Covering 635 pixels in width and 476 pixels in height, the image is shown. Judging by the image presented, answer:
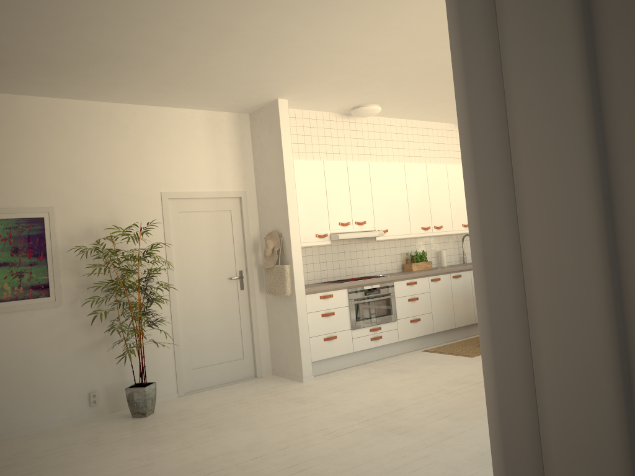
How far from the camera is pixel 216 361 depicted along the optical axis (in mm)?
5710

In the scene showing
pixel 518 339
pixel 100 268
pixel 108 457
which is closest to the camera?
pixel 518 339

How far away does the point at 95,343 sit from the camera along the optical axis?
4994mm

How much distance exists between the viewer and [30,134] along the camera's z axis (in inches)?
190

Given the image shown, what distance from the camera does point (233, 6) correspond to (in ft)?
11.4

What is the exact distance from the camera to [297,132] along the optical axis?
609 centimetres

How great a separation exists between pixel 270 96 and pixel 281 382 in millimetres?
2910

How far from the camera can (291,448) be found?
370 centimetres

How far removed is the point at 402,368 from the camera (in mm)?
5763

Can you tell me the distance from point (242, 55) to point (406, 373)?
3395 millimetres

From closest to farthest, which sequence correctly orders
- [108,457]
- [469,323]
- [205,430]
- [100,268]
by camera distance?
[108,457] → [205,430] → [100,268] → [469,323]

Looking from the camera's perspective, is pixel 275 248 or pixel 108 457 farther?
pixel 275 248

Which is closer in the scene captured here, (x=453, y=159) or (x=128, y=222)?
(x=128, y=222)

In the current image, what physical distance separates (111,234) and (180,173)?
0.93m

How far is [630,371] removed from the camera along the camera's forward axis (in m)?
0.43

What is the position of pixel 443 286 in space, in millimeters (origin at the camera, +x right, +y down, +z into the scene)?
(1582, 656, 6928)

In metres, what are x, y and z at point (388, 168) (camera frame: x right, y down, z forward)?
(0.88, -0.82, 6.85)

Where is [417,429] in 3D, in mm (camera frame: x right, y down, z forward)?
(694, 1366, 3834)

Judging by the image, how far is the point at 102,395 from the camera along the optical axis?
16.4ft

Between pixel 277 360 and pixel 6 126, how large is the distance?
342 centimetres

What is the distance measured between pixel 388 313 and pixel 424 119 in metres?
2.66

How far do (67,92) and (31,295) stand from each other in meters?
1.80

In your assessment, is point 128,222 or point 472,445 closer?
point 472,445
